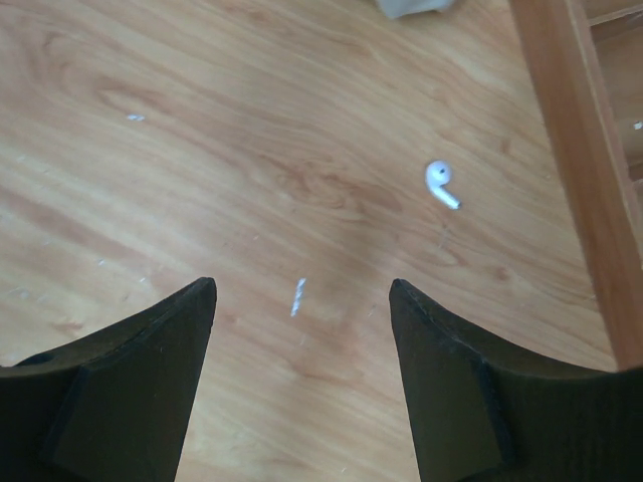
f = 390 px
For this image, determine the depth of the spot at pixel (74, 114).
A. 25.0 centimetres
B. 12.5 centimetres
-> A
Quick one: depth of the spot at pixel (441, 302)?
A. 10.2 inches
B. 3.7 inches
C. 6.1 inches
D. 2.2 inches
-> A
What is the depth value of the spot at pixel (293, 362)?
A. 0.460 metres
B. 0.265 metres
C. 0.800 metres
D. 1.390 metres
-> B
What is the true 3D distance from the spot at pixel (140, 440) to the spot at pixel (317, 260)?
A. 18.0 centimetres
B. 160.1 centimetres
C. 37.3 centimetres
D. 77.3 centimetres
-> A
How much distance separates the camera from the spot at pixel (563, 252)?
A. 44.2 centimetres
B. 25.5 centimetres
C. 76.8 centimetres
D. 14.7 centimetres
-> B
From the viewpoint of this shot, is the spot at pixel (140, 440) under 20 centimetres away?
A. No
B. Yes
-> B
